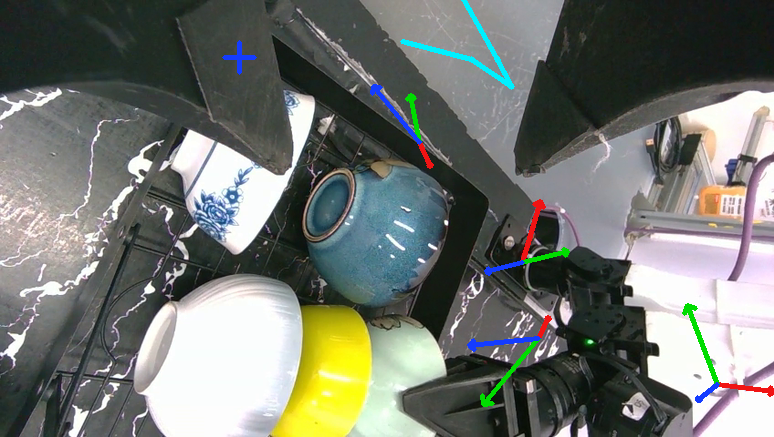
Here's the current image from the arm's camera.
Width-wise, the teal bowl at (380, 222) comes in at 11.0 cm.
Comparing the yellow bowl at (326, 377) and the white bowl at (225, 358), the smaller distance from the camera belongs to the white bowl.
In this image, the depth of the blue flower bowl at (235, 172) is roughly 21.5 cm.
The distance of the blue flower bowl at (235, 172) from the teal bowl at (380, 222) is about 10.0 cm.
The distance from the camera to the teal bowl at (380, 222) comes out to 27.1 cm.
